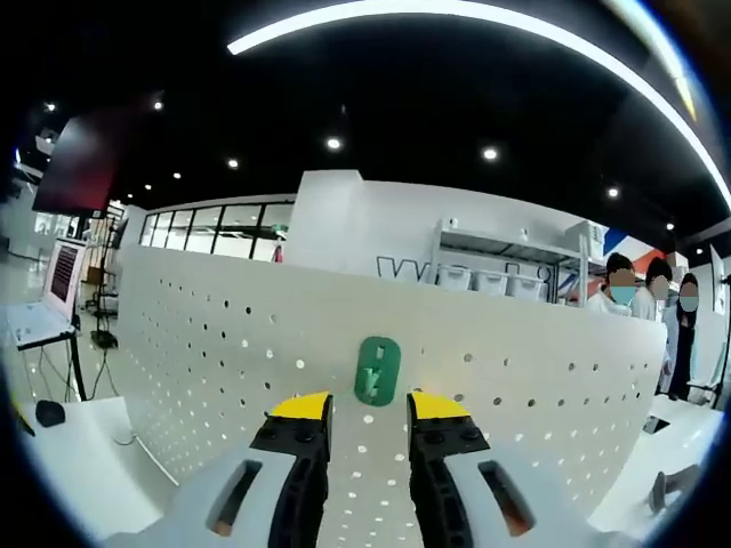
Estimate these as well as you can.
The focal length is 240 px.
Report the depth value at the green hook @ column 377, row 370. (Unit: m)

0.139

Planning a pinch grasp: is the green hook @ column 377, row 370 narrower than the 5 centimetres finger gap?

yep

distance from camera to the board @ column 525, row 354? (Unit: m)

0.121

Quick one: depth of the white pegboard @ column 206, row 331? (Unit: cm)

17.5

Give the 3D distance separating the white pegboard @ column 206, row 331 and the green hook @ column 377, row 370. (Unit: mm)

153

